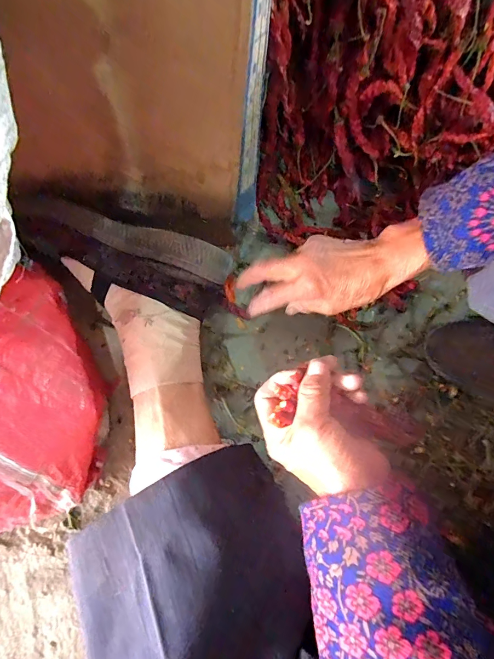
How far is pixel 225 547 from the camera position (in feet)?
0.80

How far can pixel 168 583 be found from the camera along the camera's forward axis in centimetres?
23.2

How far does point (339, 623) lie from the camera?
205 mm

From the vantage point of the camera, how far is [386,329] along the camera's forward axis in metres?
0.41

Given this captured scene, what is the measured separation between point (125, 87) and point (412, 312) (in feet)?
1.18

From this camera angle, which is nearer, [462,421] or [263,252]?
[462,421]

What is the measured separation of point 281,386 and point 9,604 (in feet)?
0.94

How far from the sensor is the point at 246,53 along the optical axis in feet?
0.82

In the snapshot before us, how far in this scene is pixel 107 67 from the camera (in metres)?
0.27

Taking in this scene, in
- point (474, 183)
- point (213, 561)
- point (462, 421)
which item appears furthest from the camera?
point (462, 421)

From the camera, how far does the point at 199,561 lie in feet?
0.77

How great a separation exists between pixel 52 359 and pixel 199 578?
0.21m

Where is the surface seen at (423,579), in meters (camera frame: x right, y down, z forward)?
(0.100, 0.142, 0.203)

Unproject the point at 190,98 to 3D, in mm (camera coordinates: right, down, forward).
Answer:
(-45, -182, 282)

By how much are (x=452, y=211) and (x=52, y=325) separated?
13.55 inches

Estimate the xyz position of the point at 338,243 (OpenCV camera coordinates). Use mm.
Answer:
(80, -76, 315)

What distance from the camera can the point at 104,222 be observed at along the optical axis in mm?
335

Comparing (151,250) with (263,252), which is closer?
(151,250)

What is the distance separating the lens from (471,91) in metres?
0.36

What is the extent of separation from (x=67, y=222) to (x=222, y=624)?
34.2cm

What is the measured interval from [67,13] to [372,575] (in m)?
0.40

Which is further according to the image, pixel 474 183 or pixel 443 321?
pixel 443 321

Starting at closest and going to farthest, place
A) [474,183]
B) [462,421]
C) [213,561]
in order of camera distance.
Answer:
[213,561] → [474,183] → [462,421]
